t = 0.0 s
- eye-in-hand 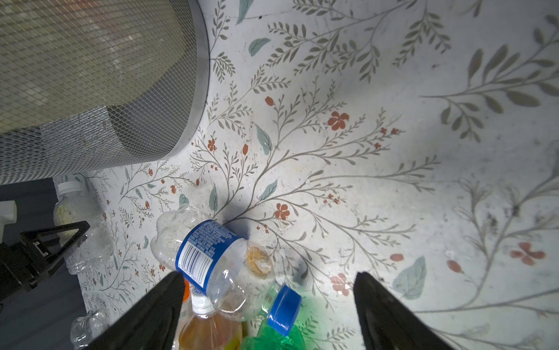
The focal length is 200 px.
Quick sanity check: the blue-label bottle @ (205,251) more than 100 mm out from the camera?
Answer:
Yes
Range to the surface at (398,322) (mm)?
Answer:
Roughly 63 mm.
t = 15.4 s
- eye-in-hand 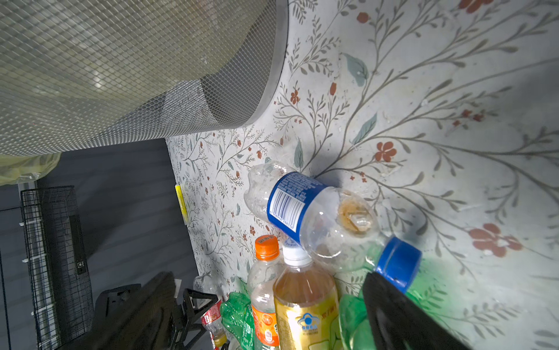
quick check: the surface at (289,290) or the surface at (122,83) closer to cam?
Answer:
The surface at (122,83) is nearer the lens.
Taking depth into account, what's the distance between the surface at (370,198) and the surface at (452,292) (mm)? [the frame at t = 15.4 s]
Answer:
Approximately 76 mm.
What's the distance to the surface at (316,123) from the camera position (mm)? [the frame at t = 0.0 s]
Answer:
The depth is 160 mm.
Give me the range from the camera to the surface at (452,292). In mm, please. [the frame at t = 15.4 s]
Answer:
That's 133 mm.
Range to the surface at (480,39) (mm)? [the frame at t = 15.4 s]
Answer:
105 mm, roughly.
